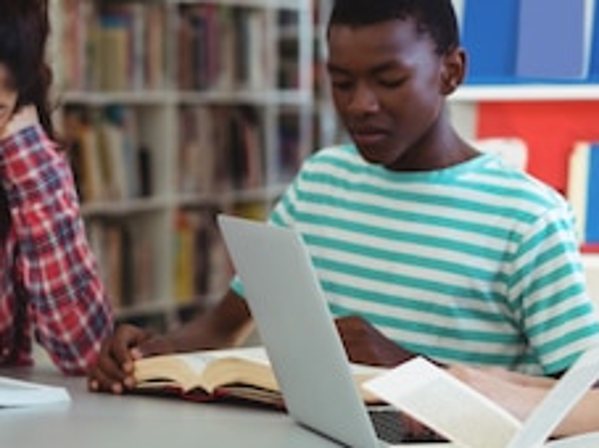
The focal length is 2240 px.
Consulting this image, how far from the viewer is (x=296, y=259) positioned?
202cm

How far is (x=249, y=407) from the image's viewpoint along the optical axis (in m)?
2.43

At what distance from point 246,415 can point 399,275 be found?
0.37 meters

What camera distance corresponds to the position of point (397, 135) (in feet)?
8.85

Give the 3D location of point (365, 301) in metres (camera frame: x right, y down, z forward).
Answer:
(0.08, 0.09, 2.68)

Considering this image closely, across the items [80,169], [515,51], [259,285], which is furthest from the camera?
[80,169]

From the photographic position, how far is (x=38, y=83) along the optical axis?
9.01 feet

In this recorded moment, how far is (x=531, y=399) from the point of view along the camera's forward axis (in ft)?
6.99

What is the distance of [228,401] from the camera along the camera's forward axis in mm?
2467

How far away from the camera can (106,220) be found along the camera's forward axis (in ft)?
22.5

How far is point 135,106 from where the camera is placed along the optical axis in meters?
6.98

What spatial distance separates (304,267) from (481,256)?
65 centimetres

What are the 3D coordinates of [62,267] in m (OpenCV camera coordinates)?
(-0.28, 0.05, 2.66)

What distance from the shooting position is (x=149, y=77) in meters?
6.92

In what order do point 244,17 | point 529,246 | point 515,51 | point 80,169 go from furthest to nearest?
point 244,17 → point 80,169 → point 515,51 → point 529,246

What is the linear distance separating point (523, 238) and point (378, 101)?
247mm

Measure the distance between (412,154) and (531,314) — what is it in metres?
0.27

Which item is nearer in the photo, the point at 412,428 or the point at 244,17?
the point at 412,428

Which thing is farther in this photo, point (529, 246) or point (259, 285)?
point (529, 246)

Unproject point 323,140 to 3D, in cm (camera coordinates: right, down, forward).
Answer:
(11, -39, 1054)

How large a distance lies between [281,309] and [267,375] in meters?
0.29

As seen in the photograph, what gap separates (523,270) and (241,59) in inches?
199

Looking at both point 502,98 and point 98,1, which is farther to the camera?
point 98,1
